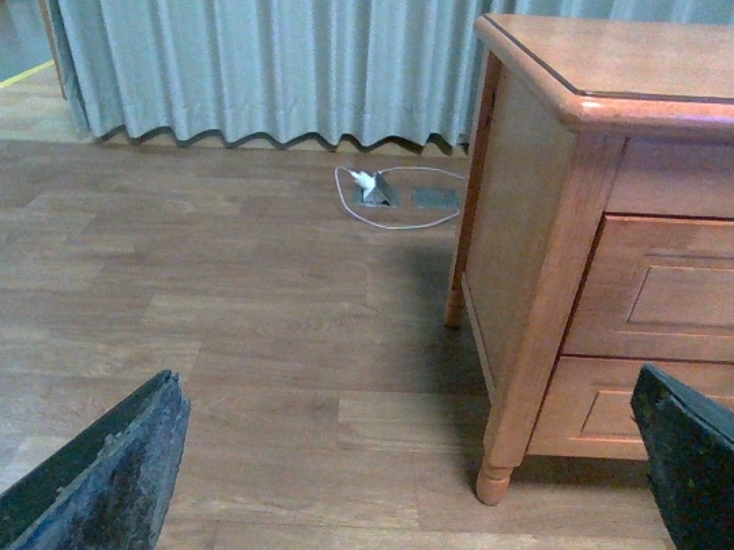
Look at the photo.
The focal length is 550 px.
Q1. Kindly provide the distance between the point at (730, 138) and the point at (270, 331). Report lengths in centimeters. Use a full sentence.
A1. The point at (270, 331) lies at a distance from the point at (730, 138) of about 75.3 centimetres.

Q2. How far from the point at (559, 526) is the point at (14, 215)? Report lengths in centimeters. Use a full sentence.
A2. distance from the point at (14, 215) to the point at (559, 526) is roughly 135.0 centimetres

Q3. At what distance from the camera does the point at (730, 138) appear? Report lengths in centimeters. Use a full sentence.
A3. Looking through the camera, the point at (730, 138) is about 39.9 centimetres away.

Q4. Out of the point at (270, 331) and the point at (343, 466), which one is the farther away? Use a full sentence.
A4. Of the point at (270, 331) and the point at (343, 466), the more distant from the viewpoint is the point at (270, 331).

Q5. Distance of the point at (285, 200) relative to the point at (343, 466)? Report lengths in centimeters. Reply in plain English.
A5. Straight-line distance, the point at (343, 466) to the point at (285, 200): 85.4 centimetres.

